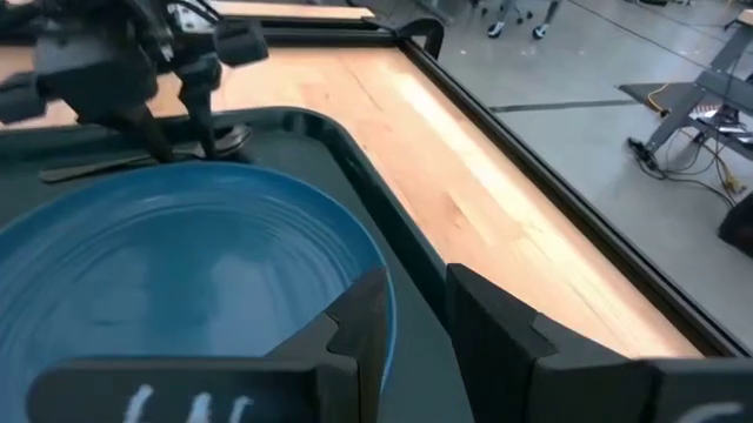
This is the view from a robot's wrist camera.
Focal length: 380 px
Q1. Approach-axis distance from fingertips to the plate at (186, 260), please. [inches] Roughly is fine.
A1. 5 in

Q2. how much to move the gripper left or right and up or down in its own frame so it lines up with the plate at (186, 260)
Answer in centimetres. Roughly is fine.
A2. 14 cm to the left, then 7 cm down

